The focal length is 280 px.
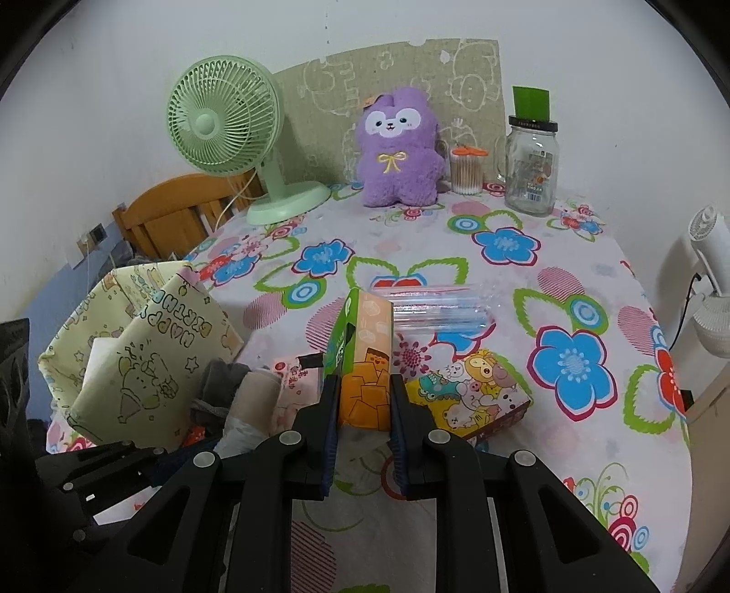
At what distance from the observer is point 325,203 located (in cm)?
47.9

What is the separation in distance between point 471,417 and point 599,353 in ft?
0.44

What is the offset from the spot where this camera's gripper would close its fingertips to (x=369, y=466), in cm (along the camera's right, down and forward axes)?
(0.3, 5.5, 2.0)

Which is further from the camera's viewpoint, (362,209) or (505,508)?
(362,209)

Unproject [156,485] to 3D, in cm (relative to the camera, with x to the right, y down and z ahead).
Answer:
(-10.5, 8.8, 9.3)

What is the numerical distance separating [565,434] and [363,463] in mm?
131

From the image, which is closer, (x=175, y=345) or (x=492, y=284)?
(x=175, y=345)

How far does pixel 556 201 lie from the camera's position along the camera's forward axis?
1.183 ft

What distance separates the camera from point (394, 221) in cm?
37.1

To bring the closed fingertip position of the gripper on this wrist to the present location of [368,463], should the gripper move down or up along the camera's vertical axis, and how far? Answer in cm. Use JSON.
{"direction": "down", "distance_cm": 5.4}

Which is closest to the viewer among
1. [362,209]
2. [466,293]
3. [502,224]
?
[466,293]

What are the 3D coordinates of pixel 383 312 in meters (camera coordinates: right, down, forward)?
(0.010, 0.000, 0.132)

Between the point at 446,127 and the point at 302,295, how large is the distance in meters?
0.40

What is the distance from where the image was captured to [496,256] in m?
0.27

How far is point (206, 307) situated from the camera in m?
0.20

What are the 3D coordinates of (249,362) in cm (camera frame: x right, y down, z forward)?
(-9.8, 4.4, 22.9)

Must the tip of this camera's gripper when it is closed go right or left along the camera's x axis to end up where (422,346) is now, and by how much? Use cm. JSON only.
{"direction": "right", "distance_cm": 4.4}

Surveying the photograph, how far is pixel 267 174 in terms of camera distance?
45.7 cm

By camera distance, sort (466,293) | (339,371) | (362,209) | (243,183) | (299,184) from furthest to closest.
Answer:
(243,183), (299,184), (362,209), (466,293), (339,371)

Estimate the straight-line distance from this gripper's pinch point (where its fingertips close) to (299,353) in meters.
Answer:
0.11

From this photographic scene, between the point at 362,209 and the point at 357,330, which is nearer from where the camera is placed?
the point at 357,330

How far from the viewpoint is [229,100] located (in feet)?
0.90

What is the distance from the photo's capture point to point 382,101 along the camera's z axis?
375 mm

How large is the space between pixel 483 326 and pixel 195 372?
230 mm

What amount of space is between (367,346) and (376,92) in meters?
0.50

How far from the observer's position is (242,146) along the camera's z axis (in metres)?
0.34

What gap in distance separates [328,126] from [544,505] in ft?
2.00
